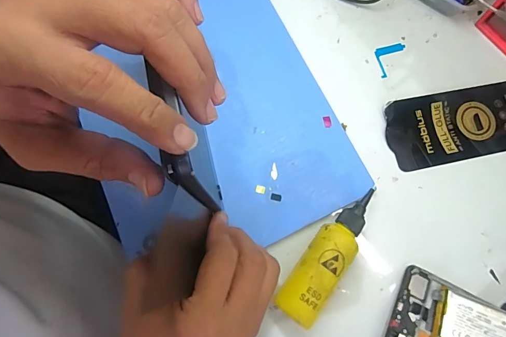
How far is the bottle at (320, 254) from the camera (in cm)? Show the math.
Edge pixels: (372, 189), (289, 318)
Real span ≈ 12.8 cm
Span in pixels = sqrt((372 - 289)^2 + (318 - 189)^2) = 153 px
Focal length ≈ 360 px
Distance = focal length * real span / span in pixels = 360 * 12.8 / 153 = 30.1 cm
